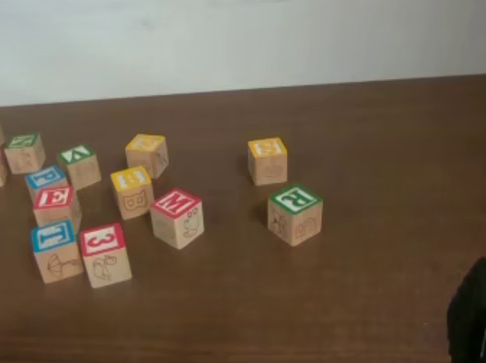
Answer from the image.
**Question:** Would the centre of the photo get closer to the block at (104, 249) if the block at (104, 249) were nudged slightly leftward?
**Answer:** no

**Question:** If you stood behind the camera looking the way it points, which hand would be on the side of the block at (104, 249): left or right?
**Answer:** left

